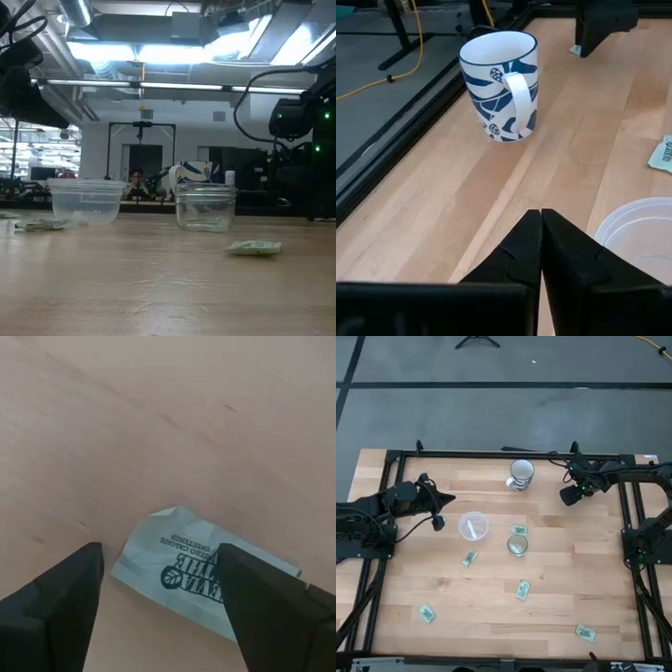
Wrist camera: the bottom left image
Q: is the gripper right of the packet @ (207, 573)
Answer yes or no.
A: No
